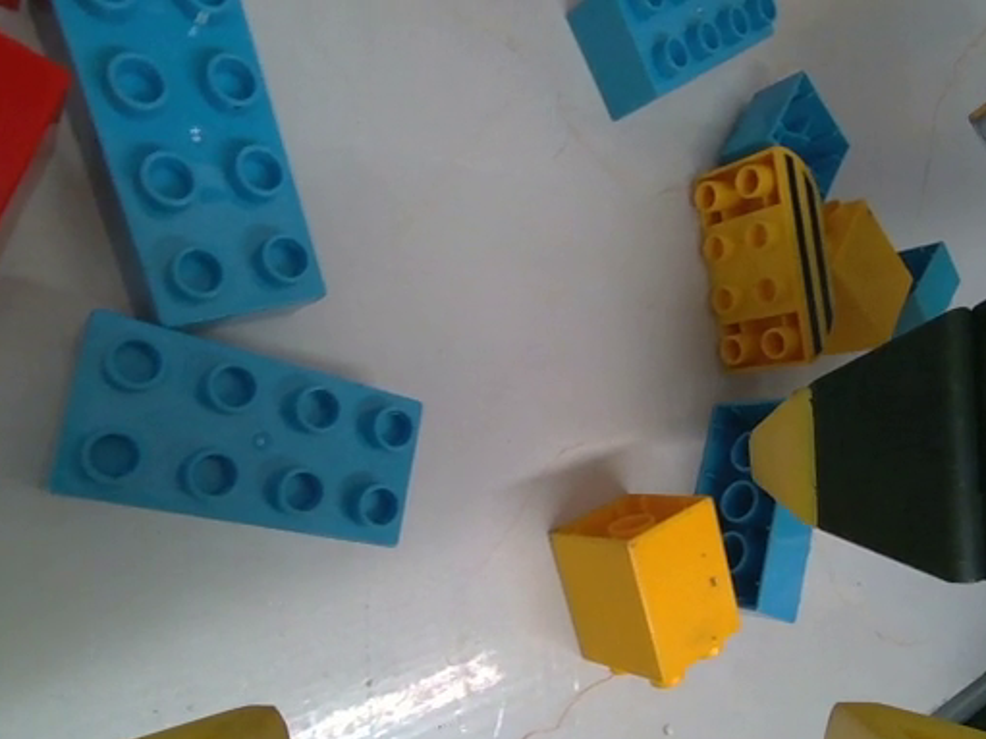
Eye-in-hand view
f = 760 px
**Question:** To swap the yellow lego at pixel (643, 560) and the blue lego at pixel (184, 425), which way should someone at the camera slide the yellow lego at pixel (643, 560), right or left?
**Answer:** left

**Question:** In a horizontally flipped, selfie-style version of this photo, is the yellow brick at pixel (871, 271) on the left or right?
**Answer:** left

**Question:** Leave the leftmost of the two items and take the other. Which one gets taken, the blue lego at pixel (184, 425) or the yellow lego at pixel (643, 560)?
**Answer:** the yellow lego

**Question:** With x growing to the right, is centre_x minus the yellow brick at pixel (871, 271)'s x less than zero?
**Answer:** yes

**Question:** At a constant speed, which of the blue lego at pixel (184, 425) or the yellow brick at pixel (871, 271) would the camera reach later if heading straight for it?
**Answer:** the yellow brick

